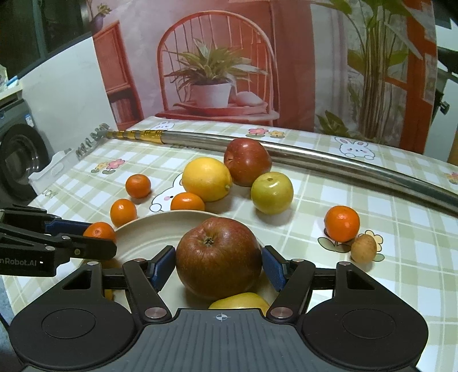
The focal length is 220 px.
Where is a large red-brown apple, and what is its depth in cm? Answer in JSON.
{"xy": [218, 255], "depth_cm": 12.3}
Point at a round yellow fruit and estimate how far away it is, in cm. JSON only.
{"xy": [205, 177], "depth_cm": 24.1}
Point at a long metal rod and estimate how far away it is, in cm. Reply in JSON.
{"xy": [361, 173], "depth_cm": 24.5}
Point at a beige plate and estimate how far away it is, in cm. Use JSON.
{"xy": [143, 237], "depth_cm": 22.1}
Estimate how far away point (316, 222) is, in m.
0.222
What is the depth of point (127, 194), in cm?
31.4
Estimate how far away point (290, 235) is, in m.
0.216
